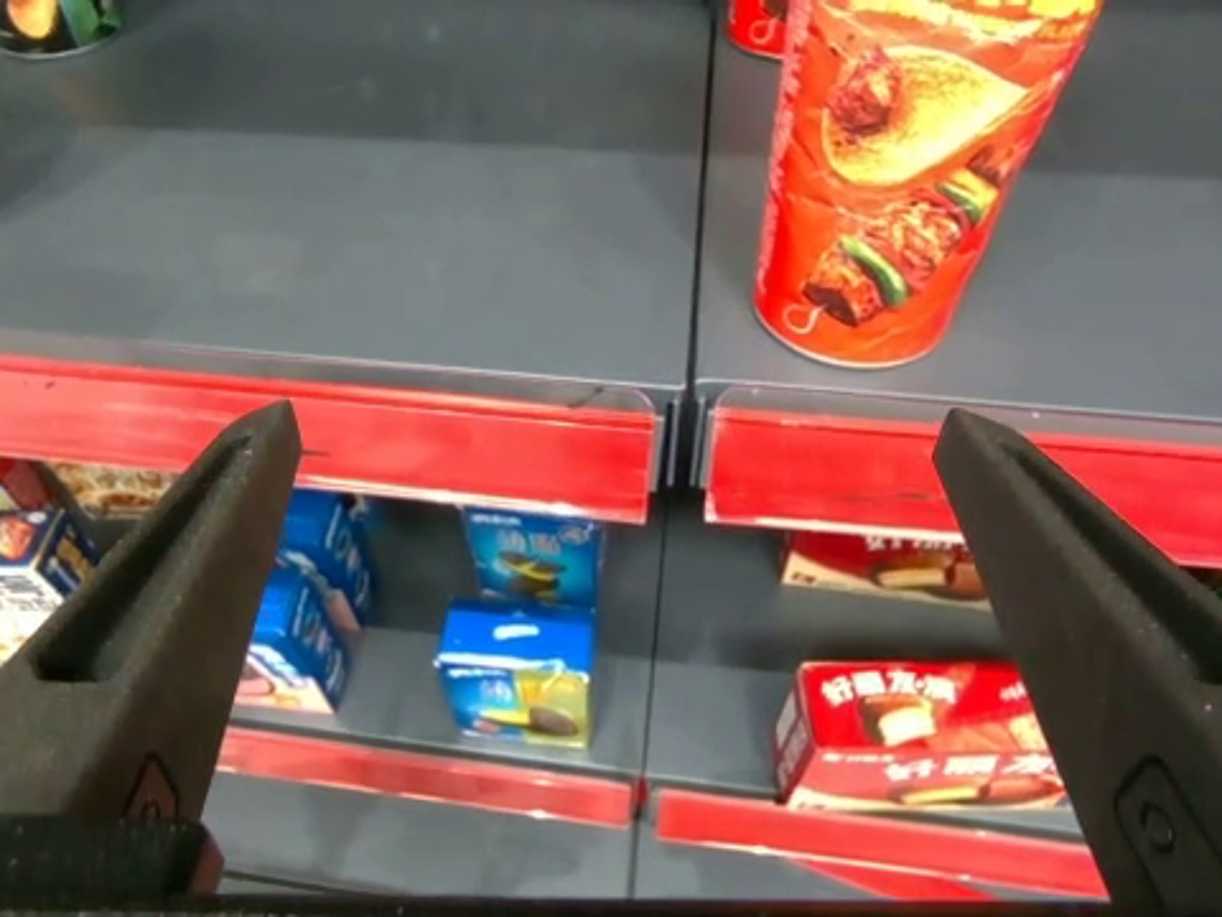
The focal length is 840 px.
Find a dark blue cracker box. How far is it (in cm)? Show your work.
Location: (520, 648)
Opposite edges: (435, 667), (588, 678)
Apparent size = √((588 - 435)² + (678 - 667)²) = 153 px
Physical size ≈ 9.2 cm
Distance from the camera = focal length × physical size / apparent size = 840 × 9.2 / 153 = 50.5 cm
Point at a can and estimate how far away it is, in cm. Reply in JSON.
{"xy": [920, 77], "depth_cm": 19.7}
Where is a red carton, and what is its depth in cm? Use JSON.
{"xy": [905, 734], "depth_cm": 48.6}
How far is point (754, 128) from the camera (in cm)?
35.9
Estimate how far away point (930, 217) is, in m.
0.23
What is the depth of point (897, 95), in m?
0.20
